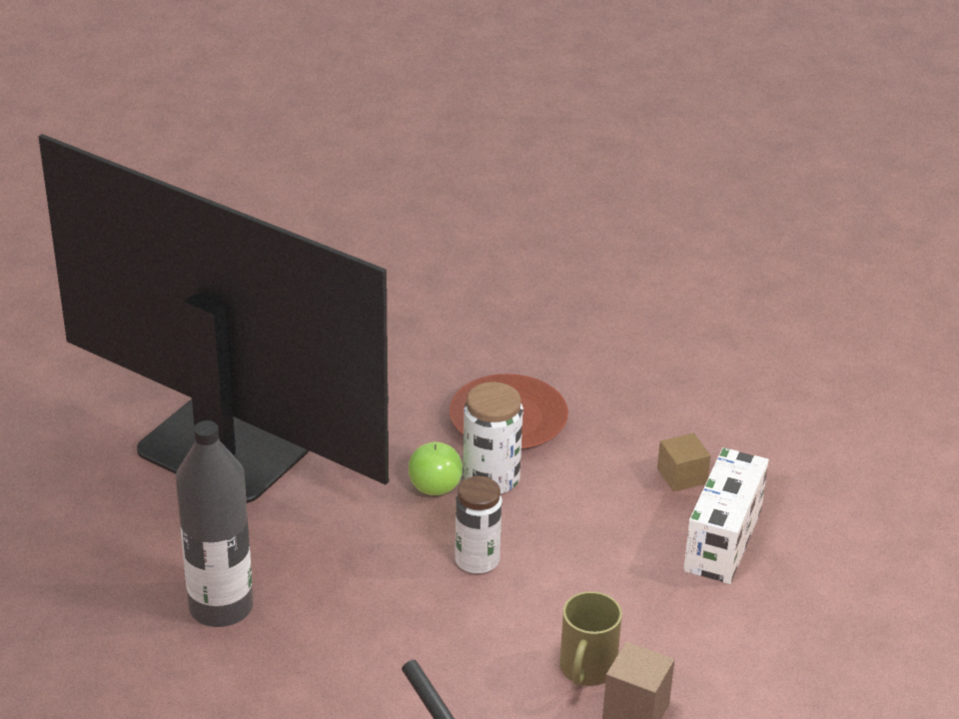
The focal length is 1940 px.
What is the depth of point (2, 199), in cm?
341.2
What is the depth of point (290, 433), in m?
2.78
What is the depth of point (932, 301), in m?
3.23
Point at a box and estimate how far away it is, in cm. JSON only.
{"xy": [637, 684], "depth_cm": 242.0}
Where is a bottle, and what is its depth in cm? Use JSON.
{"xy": [214, 531], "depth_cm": 249.5}
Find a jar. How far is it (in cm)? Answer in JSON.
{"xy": [492, 434], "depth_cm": 274.5}
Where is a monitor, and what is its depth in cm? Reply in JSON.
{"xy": [222, 319], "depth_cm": 270.9}
